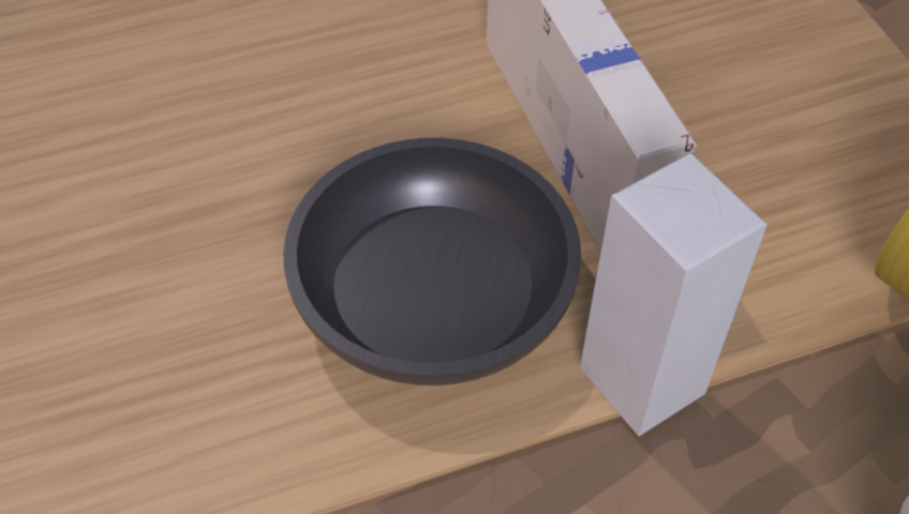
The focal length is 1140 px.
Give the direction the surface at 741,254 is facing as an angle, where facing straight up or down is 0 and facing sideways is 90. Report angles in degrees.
roughly 90 degrees
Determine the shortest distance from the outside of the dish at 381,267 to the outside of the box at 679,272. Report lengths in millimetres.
roughly 8 mm
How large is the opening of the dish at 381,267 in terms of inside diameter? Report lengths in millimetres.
roughly 79 mm
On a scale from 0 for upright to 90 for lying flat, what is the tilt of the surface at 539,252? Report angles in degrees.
roughly 44 degrees
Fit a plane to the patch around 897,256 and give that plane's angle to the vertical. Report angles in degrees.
roughly 3 degrees
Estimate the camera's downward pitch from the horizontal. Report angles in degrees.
roughly 53 degrees
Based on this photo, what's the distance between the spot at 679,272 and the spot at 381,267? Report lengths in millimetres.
roughly 117 mm
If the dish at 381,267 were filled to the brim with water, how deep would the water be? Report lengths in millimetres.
roughly 17 mm
